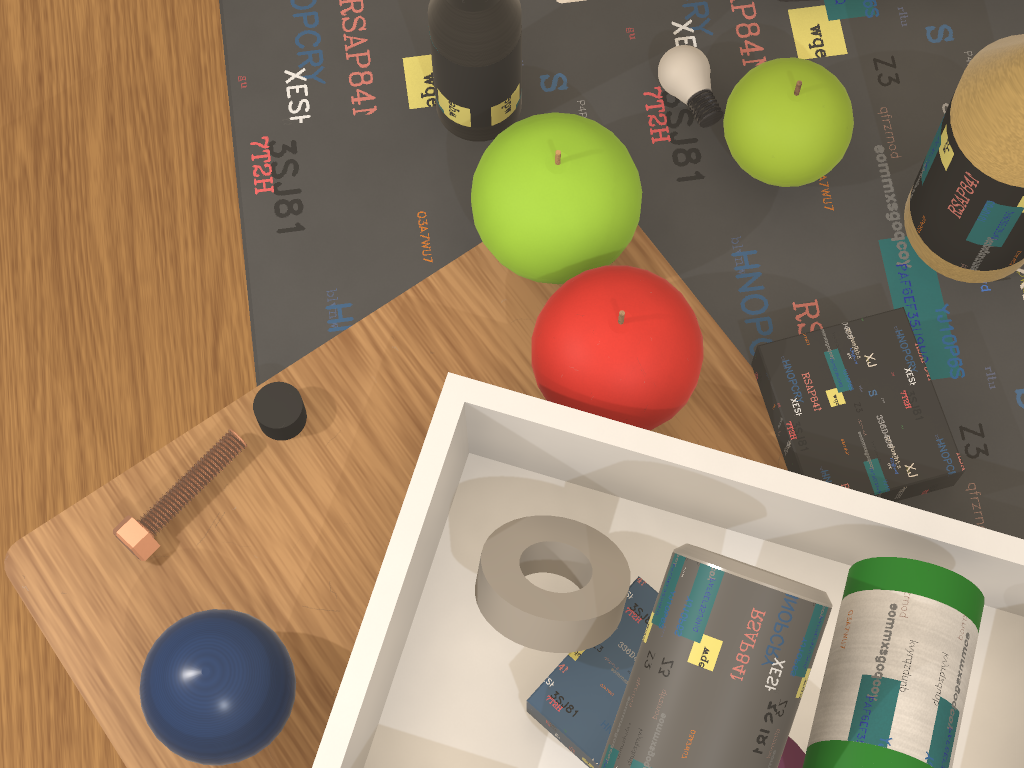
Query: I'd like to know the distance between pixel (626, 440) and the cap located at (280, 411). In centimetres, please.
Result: 17.0cm
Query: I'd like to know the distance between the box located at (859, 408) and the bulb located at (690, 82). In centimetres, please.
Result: 18.6cm
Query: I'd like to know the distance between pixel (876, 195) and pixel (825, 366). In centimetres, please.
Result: 10.9cm
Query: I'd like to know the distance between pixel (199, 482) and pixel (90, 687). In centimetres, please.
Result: 10.4cm
